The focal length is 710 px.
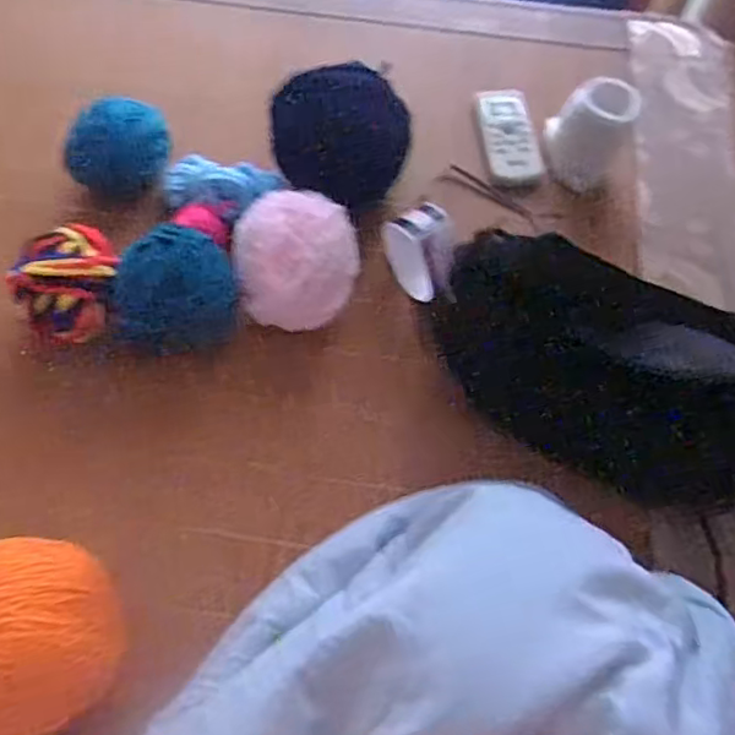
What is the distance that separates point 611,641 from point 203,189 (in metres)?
0.52

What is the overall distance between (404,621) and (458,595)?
0.04 meters

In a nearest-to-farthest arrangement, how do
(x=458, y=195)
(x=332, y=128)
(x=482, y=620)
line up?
(x=482, y=620) → (x=332, y=128) → (x=458, y=195)

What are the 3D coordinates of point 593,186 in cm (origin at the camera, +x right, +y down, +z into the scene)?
(24.1, -19.5, 75.7)

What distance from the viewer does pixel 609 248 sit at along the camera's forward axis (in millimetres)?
761

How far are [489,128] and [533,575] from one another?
0.50 meters

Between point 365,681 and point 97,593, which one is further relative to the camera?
point 97,593

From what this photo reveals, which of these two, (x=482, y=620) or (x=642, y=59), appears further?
(x=642, y=59)

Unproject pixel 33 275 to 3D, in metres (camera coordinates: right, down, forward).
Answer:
(-0.287, -0.080, 0.591)

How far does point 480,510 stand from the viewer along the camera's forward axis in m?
0.50

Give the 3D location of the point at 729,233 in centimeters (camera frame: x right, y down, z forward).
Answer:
(37.8, -14.2, 75.0)

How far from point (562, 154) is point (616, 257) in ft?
0.41

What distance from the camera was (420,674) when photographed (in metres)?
0.43

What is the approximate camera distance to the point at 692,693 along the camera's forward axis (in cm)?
43.5

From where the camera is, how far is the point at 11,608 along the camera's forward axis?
444 millimetres

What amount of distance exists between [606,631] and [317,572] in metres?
0.23

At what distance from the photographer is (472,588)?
452mm

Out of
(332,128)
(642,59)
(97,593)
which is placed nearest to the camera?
(97,593)

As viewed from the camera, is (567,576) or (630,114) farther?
(630,114)

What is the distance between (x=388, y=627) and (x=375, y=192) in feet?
1.35

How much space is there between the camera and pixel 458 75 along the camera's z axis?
95.7 centimetres

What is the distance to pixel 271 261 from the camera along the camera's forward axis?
592mm

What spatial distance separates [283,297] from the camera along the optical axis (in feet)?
1.96
